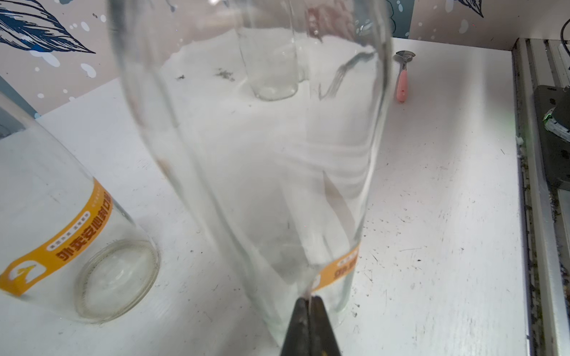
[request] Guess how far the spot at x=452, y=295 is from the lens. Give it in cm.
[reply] 18.8 cm from the camera.
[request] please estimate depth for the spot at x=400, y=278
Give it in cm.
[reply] Its depth is about 20.1 cm.
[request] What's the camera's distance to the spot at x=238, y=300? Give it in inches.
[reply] 8.3 in from the camera.
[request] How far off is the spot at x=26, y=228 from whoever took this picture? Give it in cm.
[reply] Maybe 14.2 cm.
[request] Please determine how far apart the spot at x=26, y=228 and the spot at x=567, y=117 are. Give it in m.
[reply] They're about 0.487 m apart.
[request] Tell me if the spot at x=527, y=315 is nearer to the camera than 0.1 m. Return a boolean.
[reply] False
